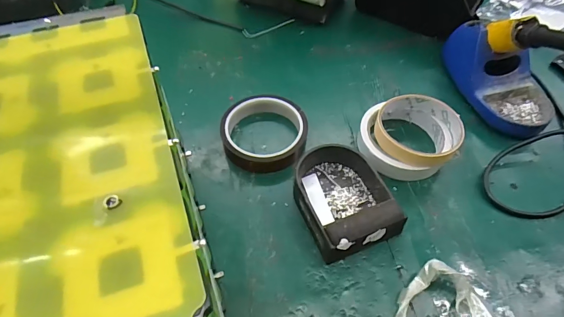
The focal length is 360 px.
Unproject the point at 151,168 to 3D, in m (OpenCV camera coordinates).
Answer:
(-0.074, 0.006, 0.203)

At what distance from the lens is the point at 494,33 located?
387 millimetres

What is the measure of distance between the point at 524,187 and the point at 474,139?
2.71 inches

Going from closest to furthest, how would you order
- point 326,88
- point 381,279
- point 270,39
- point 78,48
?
point 78,48 → point 381,279 → point 326,88 → point 270,39

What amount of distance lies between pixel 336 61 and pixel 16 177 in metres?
0.375

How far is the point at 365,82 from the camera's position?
0.450 meters

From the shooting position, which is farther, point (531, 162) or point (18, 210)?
point (531, 162)

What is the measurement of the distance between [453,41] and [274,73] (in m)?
0.223

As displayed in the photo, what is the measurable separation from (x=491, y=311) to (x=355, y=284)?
10.6cm

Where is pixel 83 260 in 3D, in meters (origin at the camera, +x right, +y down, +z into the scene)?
(-0.094, 0.048, 0.170)

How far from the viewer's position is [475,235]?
0.330m

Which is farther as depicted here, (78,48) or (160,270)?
(78,48)

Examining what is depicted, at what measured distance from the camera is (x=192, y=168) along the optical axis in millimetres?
372

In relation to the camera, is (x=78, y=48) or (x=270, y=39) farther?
(x=270, y=39)

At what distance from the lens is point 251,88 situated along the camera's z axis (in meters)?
0.447

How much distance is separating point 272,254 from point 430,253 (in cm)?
14.0

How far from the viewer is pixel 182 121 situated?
1.330 feet

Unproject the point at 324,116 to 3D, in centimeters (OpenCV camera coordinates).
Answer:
(5.0, -4.9, 42.0)

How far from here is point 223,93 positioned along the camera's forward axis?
1.439 ft

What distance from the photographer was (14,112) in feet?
0.755

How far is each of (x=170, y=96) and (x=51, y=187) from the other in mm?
240

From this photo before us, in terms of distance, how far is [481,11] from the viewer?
533mm

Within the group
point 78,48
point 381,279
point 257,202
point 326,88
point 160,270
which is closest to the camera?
point 160,270
